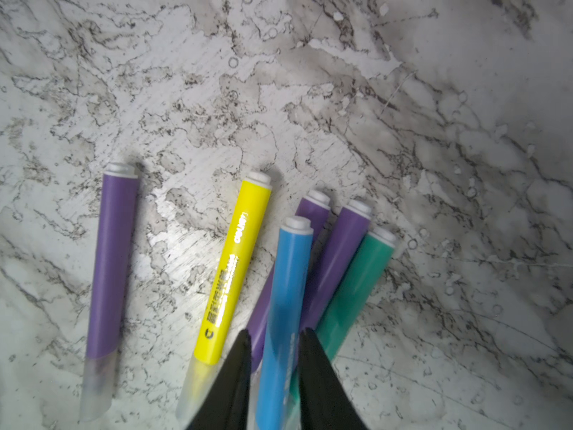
How much distance separates the camera from the spot at pixel (73, 152), in cm? Format: JSON Answer: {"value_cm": 12.9}
Is it the case that the spot at pixel (488, 369) lies farther from the camera than the spot at pixel (349, 220)? Format: JSON Answer: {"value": true}
From this vantage point, how far off is the spot at pixel (362, 146), in cm? Format: JSON Answer: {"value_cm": 13.1}
